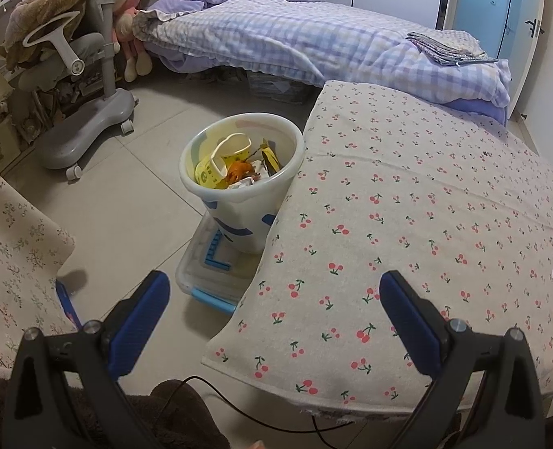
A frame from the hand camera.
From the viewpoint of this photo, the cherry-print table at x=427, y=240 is 24.4 cm away.
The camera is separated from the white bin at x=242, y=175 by 36.4 cm.
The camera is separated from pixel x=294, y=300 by 21.5 cm.
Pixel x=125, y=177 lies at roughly 75.0 cm from the camera.
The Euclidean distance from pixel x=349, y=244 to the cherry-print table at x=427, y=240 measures 9.4 cm.
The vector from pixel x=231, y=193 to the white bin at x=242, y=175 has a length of 7.7 cm.
